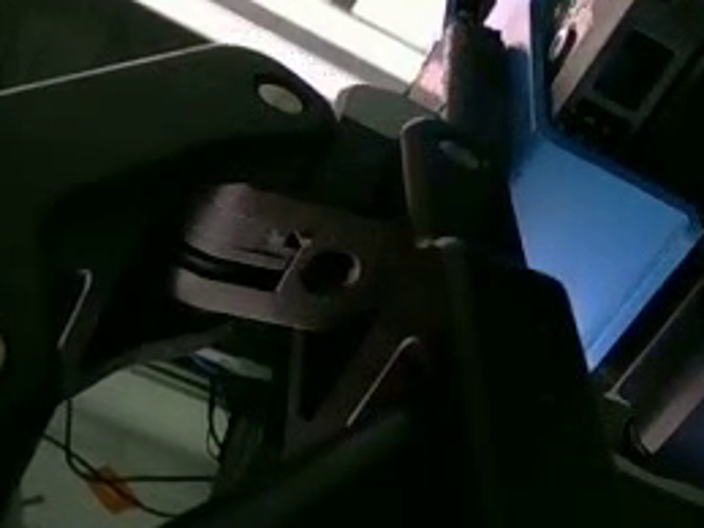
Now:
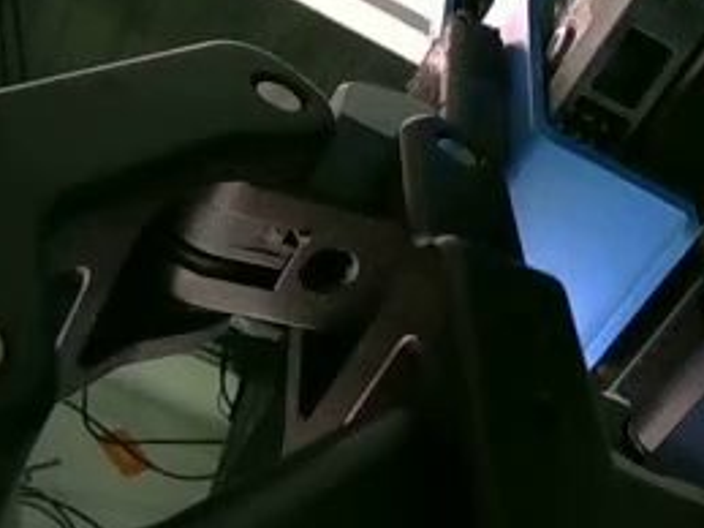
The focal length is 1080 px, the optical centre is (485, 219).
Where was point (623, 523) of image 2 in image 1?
on the gripper
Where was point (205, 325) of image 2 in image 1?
on the gripper
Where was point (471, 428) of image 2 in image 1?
on the gripper
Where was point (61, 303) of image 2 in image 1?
on the gripper
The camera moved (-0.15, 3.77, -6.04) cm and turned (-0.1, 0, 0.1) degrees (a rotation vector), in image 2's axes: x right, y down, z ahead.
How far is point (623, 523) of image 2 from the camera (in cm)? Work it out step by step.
In image 1: it moves with the camera, so can't triangulate
Depth ≈ 7.7 cm
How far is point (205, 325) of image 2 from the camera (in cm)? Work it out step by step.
In image 1: it moves with the camera, so can't triangulate
Depth ≈ 10.7 cm
